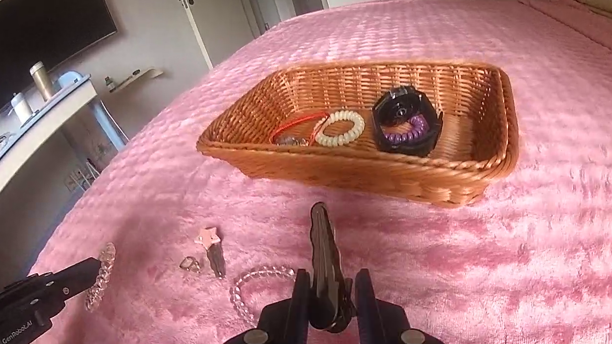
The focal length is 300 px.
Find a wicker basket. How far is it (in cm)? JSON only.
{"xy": [438, 183], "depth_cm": 19.2}
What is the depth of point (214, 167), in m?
0.347
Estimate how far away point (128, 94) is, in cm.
144.8
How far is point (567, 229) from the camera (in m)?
0.181
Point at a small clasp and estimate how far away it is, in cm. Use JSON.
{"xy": [190, 264], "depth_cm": 24.3}
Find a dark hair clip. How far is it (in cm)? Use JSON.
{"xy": [324, 249], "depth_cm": 12.6}
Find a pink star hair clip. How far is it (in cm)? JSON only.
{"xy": [212, 251], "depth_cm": 24.6}
